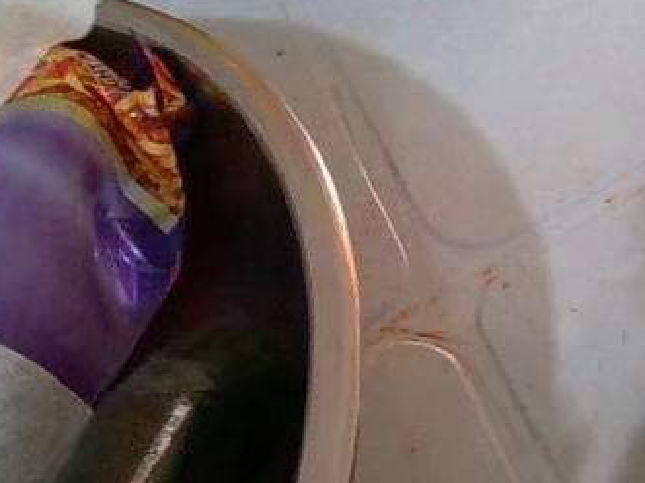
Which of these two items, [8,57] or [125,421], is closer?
[125,421]

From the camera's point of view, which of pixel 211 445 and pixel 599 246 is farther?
pixel 599 246

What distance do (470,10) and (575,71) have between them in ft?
0.089

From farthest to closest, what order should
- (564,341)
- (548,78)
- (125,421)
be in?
(548,78) > (564,341) > (125,421)

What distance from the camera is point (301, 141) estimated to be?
0.364 ft

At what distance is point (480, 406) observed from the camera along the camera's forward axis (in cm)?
10.2

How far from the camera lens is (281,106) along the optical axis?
0.117 meters

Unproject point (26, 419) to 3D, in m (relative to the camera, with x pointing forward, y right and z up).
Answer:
(0.087, -0.032, -0.019)

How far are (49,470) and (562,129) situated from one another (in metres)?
0.092

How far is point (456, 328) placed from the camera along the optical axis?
0.364 feet

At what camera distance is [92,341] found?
9.6 cm

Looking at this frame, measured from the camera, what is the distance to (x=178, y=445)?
68 mm

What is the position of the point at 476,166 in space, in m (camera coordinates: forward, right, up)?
(0.128, 0.025, 0.012)

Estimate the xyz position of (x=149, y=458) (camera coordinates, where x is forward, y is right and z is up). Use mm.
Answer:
(66, -14, -18)

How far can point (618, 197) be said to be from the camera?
0.114 meters

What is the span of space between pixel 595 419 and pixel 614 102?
0.056 m

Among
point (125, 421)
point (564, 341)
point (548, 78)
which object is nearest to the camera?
point (125, 421)

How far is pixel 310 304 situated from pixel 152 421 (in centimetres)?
2.7

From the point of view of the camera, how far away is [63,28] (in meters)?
0.121

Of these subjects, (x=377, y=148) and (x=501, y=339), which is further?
(x=377, y=148)

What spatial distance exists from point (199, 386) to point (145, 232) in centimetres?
3.8

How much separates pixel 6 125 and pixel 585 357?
80mm

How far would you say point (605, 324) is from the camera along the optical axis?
0.104 metres
